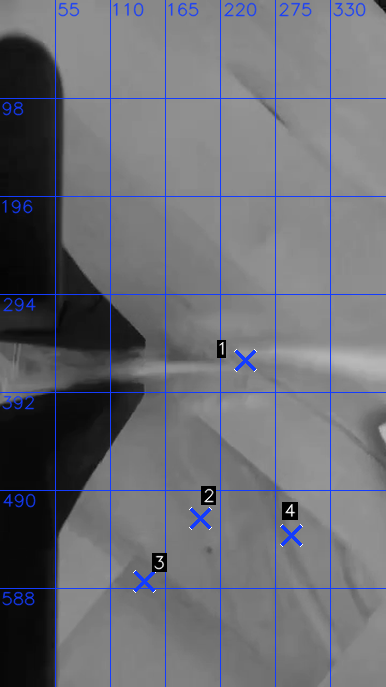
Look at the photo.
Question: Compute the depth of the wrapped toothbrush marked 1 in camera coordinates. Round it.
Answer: Roughly 11 centimetres

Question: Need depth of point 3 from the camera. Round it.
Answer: Roughly 11 centimetres

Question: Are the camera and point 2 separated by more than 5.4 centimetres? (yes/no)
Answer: Yes

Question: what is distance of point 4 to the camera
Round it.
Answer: Roughly 11 centimetres

